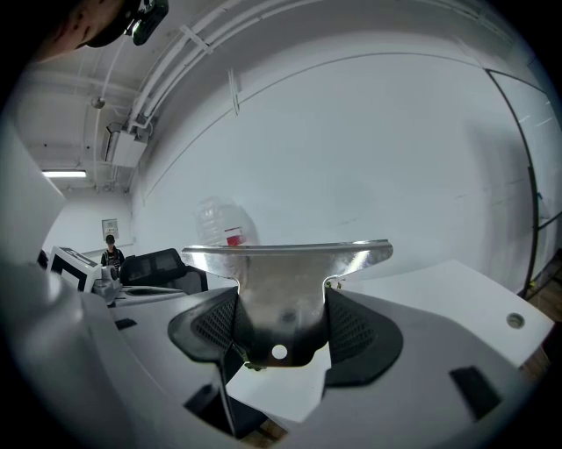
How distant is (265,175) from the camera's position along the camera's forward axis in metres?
0.81

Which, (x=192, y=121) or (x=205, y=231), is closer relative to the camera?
(x=205, y=231)

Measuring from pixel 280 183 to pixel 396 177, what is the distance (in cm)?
63.5

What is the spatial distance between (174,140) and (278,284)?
2.25 metres

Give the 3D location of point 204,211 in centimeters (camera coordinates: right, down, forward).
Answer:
(-44.4, -6.7, 69.0)

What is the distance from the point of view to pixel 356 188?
0.61 meters

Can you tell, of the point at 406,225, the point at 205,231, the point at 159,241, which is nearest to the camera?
the point at 406,225

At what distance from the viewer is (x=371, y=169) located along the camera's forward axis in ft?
1.87

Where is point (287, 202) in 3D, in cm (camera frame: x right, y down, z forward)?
(3.1, -12.6, 76.9)

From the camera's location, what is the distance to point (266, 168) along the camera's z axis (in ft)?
2.64

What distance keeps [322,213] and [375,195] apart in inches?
11.30

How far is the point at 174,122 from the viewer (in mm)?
1357

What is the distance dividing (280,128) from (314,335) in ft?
3.15

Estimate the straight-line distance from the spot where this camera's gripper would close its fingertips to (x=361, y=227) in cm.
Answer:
65.7

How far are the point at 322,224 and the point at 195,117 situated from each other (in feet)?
5.86

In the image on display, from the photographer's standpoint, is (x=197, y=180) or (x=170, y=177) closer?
(x=197, y=180)

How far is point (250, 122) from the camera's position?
827 mm

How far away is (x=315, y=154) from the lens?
26.69 inches

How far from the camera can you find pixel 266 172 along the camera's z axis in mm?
808

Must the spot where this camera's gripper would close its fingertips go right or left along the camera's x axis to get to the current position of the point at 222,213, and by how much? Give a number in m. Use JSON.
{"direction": "left", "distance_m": 0.335}

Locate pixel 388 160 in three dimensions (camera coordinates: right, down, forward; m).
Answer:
(0.539, -0.318, 0.529)

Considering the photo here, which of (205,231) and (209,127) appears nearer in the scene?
(205,231)

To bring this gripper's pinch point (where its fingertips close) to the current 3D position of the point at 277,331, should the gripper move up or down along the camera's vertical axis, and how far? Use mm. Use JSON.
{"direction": "down", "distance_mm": 17}

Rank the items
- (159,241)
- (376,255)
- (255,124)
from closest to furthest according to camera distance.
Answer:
(376,255)
(255,124)
(159,241)

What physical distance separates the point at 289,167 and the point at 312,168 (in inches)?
5.37

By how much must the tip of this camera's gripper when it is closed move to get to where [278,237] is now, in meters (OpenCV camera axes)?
(-0.014, 0.032, 0.705)

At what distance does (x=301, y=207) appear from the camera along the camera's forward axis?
29.11 inches
